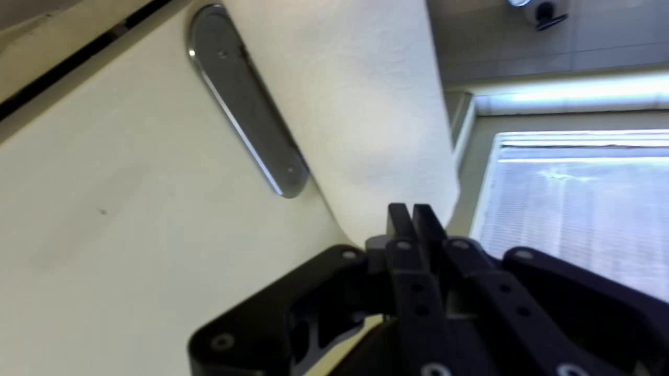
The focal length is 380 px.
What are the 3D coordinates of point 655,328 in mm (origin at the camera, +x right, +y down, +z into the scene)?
(75, 33, 91)

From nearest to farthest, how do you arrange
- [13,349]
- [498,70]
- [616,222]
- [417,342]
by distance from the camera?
[417,342], [13,349], [616,222], [498,70]

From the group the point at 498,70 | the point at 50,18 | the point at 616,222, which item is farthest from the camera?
the point at 498,70

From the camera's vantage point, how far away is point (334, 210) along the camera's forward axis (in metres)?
0.338

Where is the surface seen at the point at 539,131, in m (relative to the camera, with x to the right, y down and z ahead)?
(0.307, -0.089, 0.582)

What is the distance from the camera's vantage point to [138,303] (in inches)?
9.76

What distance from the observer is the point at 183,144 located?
0.880 feet

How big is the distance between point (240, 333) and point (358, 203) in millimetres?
225

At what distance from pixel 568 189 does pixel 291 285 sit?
2.037 ft

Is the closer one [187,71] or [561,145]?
[187,71]

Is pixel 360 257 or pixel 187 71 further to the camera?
pixel 187 71

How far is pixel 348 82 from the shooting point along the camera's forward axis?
0.240 m

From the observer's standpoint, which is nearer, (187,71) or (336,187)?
(187,71)

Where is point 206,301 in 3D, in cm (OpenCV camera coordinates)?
(-10.0, 8.5, 29.4)

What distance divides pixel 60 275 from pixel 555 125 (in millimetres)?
624

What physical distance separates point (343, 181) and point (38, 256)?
19.2 cm

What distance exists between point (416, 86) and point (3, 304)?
0.845ft

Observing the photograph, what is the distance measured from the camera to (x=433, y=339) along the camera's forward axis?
7.7 centimetres

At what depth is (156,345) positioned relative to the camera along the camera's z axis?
260mm

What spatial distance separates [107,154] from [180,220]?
0.067 metres

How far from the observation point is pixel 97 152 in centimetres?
22.1

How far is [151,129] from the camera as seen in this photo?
24.8cm

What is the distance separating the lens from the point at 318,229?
1.366ft
